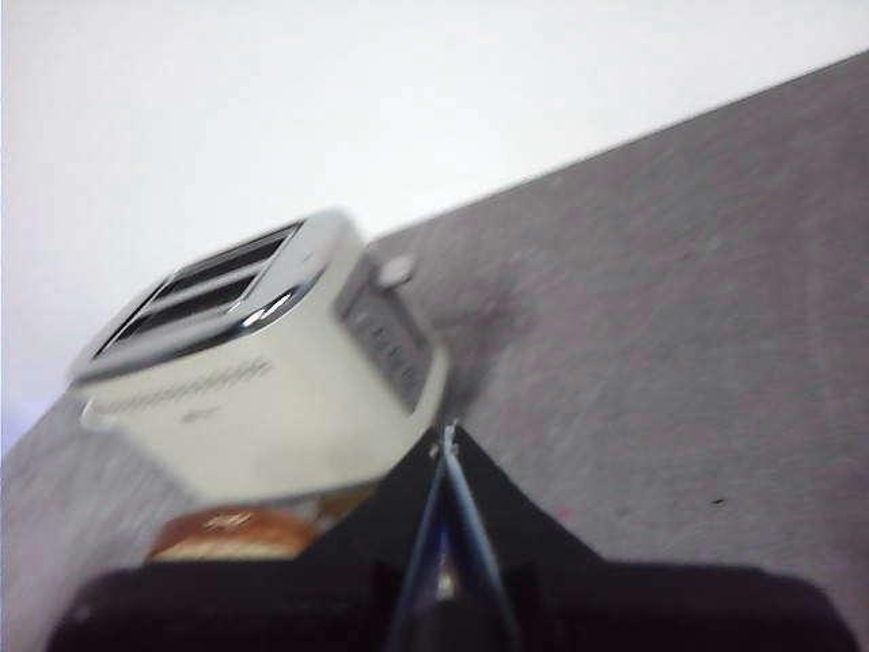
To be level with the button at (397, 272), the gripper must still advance 318 millimeters.
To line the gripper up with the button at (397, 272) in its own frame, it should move 35 millimeters to the left and 52 millimeters down.
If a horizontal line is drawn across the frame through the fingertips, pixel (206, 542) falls below it.
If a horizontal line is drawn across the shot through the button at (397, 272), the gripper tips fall below it.
